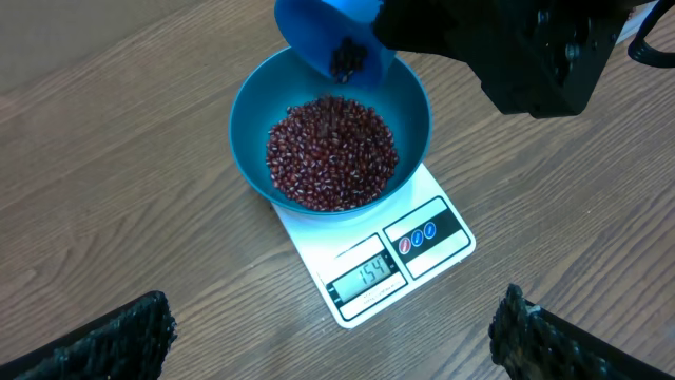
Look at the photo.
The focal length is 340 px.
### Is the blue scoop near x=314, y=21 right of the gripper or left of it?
Left.

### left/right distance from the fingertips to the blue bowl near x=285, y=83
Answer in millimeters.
Left 51 millimeters.

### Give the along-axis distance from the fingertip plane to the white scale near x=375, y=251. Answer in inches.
Approximately 7.7 inches.

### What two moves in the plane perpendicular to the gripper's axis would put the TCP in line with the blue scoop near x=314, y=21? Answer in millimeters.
Left 16 millimeters; up 73 millimeters.

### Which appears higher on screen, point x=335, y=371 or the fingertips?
The fingertips.

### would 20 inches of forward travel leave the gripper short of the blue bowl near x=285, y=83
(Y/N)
N.

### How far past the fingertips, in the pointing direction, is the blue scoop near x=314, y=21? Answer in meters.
Approximately 0.187 meters.

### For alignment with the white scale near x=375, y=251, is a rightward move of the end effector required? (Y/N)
Y.

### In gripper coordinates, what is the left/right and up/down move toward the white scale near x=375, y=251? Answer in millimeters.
Right 35 millimeters; down 122 millimeters.

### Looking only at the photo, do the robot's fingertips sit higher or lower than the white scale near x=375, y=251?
Lower.

